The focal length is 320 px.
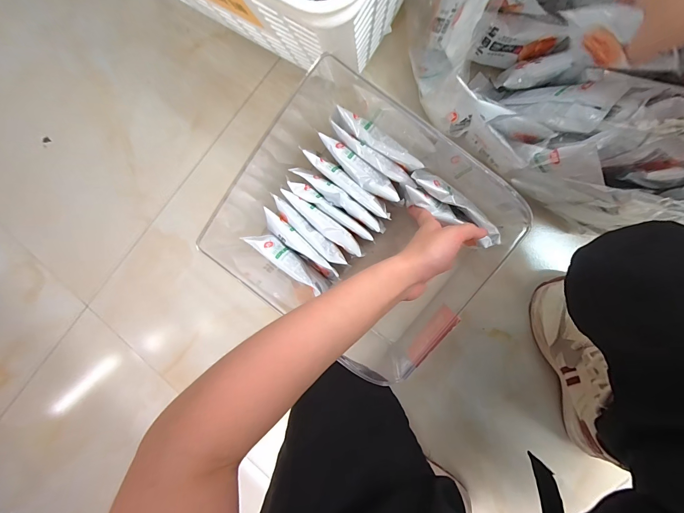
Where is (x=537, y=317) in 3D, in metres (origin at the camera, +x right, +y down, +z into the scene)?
(0.272, 0.085, 0.437)

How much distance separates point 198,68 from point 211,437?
51.1 centimetres

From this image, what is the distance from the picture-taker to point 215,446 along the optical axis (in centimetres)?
18.8

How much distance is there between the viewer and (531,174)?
35.6cm

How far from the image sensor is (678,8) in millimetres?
212

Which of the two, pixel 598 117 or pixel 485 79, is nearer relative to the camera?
pixel 598 117

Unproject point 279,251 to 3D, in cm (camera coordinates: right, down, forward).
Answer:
(-8.3, -0.6, 42.0)

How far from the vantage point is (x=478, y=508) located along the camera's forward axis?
480 mm

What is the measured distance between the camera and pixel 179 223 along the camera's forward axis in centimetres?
50.3

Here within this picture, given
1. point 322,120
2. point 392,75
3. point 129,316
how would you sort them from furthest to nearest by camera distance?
1. point 129,316
2. point 392,75
3. point 322,120

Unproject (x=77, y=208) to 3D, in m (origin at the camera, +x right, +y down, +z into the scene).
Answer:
(-0.485, -0.089, 0.589)

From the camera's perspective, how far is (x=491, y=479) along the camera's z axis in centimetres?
48.1

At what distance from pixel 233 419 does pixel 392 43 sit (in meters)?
0.480

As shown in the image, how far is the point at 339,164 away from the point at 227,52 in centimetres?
26.4

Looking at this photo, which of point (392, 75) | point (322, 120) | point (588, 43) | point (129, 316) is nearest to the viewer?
point (588, 43)

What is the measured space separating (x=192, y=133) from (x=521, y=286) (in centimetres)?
54.2

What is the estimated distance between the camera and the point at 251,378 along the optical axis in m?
0.210

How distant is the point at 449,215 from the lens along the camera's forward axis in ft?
1.264

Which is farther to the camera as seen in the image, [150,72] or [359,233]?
[150,72]

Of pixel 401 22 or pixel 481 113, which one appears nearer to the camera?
pixel 481 113

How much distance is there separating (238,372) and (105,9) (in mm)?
597

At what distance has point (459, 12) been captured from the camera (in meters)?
0.332

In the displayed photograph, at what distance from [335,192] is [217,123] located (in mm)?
236
